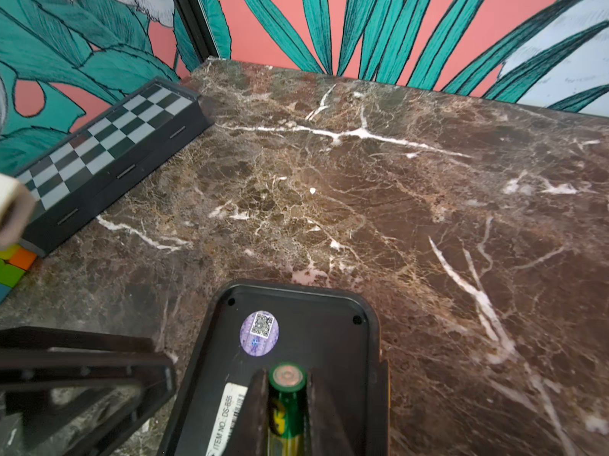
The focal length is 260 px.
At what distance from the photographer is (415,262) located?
19.0 cm

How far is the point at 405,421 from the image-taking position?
0.464 feet

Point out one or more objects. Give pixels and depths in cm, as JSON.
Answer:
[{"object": "marble table", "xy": [436, 198], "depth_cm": 21.8}, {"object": "chessboard", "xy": [110, 151], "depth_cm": 27.9}, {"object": "green battery", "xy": [286, 411], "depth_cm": 8.3}, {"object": "alarm", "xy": [297, 327], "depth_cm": 14.1}]

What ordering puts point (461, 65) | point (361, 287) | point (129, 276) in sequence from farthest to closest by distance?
point (461, 65) → point (129, 276) → point (361, 287)

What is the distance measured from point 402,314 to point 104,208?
32.4 centimetres

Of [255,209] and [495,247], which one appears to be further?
[255,209]

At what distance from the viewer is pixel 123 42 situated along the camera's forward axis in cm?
39.3

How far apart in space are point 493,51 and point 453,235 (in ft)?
0.67

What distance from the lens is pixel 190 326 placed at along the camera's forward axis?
7.44 inches

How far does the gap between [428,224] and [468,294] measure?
0.179 feet

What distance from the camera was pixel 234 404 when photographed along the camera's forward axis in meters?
0.12

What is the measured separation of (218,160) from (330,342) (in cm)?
23.7

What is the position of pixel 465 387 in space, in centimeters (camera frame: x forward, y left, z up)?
(14.7, -8.8, -8.2)

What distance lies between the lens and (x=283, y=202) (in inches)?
9.55

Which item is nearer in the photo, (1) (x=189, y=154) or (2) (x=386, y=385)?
(2) (x=386, y=385)

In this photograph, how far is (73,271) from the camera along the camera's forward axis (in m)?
0.24

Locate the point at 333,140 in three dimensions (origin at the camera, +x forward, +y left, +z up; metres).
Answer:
(0.279, -0.029, 0.087)

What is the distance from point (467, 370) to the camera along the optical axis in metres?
0.15
